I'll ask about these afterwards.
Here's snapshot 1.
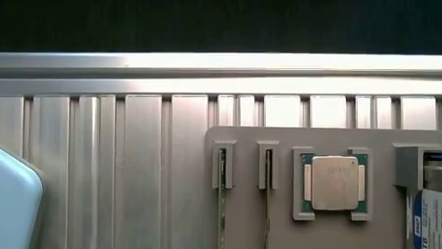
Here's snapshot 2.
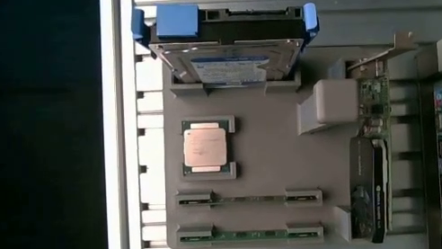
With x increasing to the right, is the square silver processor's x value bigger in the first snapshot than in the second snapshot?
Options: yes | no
yes
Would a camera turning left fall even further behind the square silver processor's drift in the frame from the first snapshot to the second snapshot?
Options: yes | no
no
